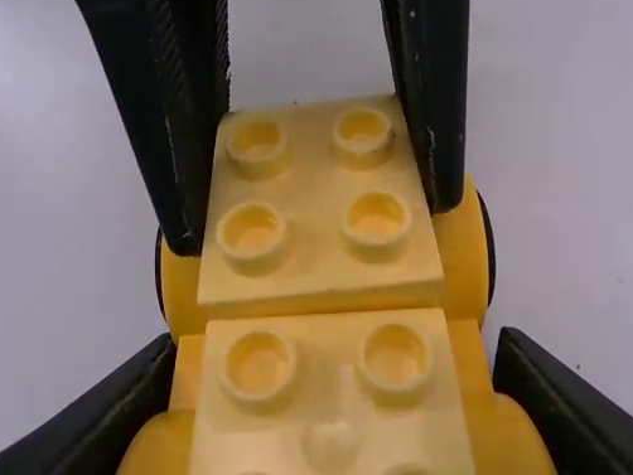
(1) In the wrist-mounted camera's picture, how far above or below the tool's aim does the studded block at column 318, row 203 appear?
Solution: About 3.9 centimetres up.
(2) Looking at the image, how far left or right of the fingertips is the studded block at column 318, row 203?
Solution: Roughly 0.3 centimetres left for the studded block at column 318, row 203.
